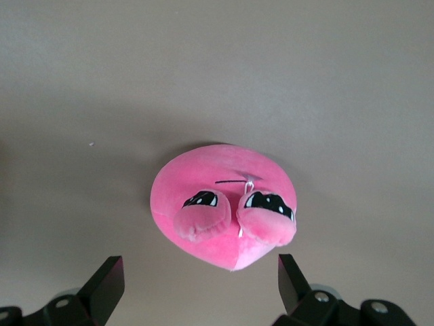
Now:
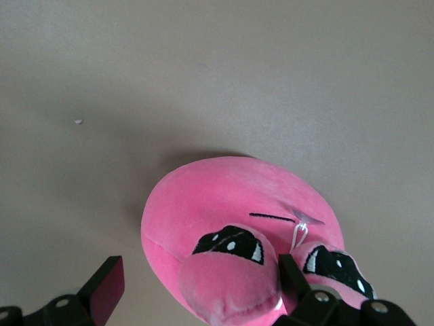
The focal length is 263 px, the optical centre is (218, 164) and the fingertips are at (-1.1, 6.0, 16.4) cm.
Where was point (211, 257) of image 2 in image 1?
[187, 208]
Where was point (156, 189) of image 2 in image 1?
[156, 180]
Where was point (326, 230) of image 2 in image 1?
[271, 183]
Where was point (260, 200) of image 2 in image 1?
[222, 172]
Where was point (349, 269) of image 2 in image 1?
[274, 201]
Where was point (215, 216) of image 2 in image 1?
[193, 188]
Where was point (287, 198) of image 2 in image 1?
[242, 167]
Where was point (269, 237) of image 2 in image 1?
[228, 193]
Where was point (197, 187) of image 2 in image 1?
[180, 172]
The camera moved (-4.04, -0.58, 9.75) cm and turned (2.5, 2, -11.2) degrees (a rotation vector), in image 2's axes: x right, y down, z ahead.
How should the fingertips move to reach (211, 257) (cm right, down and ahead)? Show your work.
In image 1: (187, 208)
Lens distortion: small
Corrected for the turn = (187, 208) rotated by (-2.5, -2, 11.2) degrees = (168, 212)
Shift in y = 212 − 257 = -45 px
Pixels from centre = 212 − 164 = 48 px
Depth = (focal length × move down − pixels from centre × move ahead) ÷ shift = (263 × (-0.58) − 48 × 9.75) ÷ (-45) = (-152.54 − 468) ÷ (-45) = -620.54 ÷ (-45) = 13.8 cm
Right of the camera = (x − centre x) × depth ÷ focal length = (211 − 218) × 13.8 ÷ 263 = -0.4 cm
Down from the camera = (y − centre y) × depth ÷ focal length = (257 − 164) × 13.8 ÷ 263 = 4.9 cm
Offset = (right, down, depth) − fingertips = (-0.4, 4.9, 13.8) − (-1.1, 6.0, 16.4) = (0.7, -1.1, -2.6) cm
Between the fingers? maybe
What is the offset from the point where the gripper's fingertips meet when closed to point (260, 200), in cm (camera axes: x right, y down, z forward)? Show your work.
In image 1: (222, 172)
Lens distortion: small
Corrected for the turn = (222, 172) rotated by (-2.5, -2, 11.2) degrees = (210, 183)
Shift in x = 210 − 260 = -50 px
Pixels from centre = 210 − 218 = -8 px
Depth = (focal length × move right − pixels from centre × move ahead) ÷ shift = (263 × (-4.04) − (-8) × 9.75) ÷ (-50) = (-1062.52 − (-78)) ÷ (-50) = -984.52 ÷ (-50) = 19.7 cm
Right of the camera = (x − centre x) × depth ÷ focal length = (260 − 218) × 19.7 ÷ 263 = 3.1 cm
Down from the camera = (y − centre y) × depth ÷ focal length = (200 − 164) × 19.7 ÷ 263 = 2.7 cm
Offset = (right, down, depth) − fingertips = (3.1, 2.7, 19.7) − (-1.1, 6.0, 16.4) = (4.2, -3.3, 3.3) cm
Between the fingers? no
